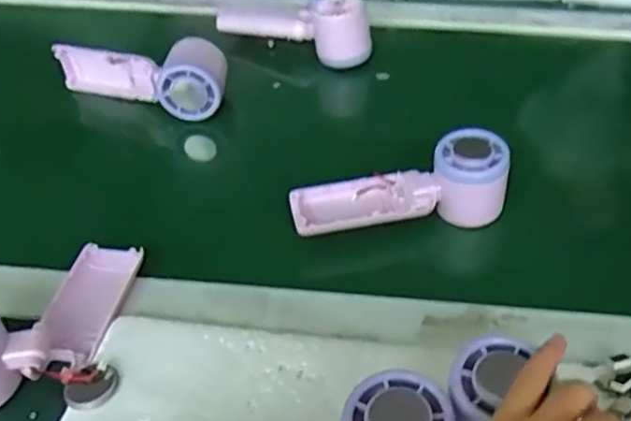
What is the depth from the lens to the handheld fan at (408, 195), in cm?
50.8
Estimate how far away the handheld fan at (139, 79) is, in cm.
62.6
